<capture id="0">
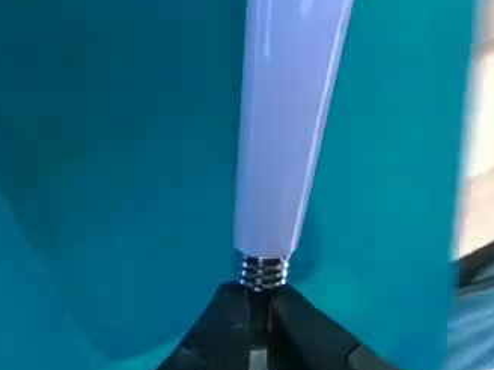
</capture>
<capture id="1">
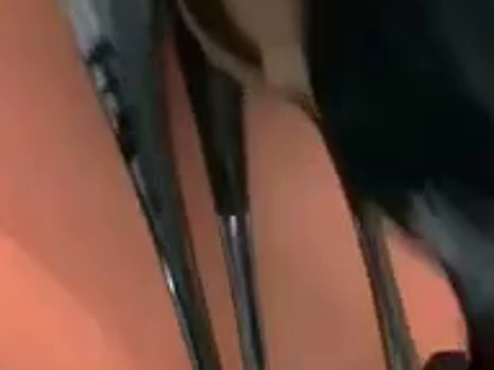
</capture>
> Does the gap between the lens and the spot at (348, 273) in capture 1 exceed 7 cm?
yes
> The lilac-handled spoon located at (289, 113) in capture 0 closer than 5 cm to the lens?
no
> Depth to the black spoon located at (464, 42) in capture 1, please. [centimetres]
9.1 cm
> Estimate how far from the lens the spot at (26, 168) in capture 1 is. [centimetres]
15.4 cm
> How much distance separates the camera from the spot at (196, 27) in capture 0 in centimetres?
15.3 cm
